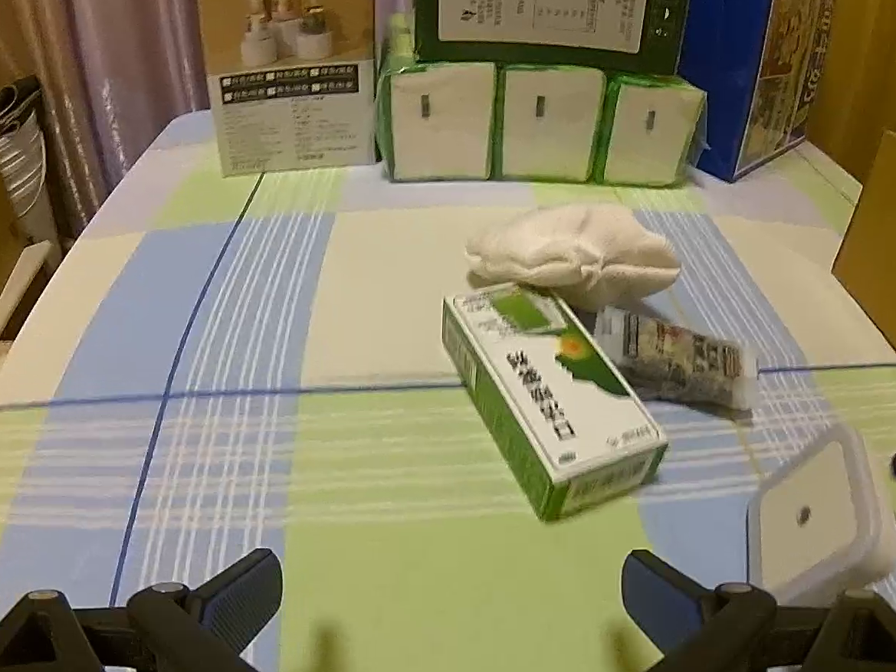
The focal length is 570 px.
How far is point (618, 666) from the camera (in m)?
0.186
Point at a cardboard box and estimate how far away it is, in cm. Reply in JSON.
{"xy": [287, 19], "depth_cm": 32.7}
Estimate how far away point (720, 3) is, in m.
0.347
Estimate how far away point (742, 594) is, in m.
0.093
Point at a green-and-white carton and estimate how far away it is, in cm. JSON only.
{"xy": [576, 437], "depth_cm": 21.8}
